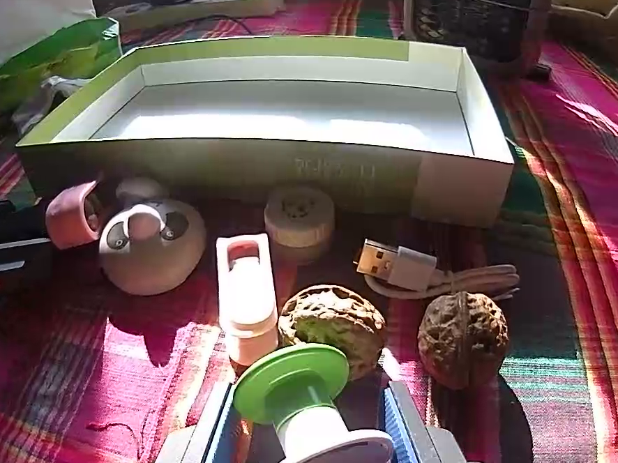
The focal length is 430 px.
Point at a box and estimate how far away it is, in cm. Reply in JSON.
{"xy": [267, 111], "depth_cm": 25.1}
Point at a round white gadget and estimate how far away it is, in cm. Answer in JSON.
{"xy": [152, 250], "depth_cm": 15.5}
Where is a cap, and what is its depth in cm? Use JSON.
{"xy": [300, 222], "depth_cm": 15.7}
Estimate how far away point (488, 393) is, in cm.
12.7
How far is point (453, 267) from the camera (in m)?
0.16
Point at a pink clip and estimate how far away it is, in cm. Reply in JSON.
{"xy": [247, 299], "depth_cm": 13.0}
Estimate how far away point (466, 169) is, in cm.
15.4
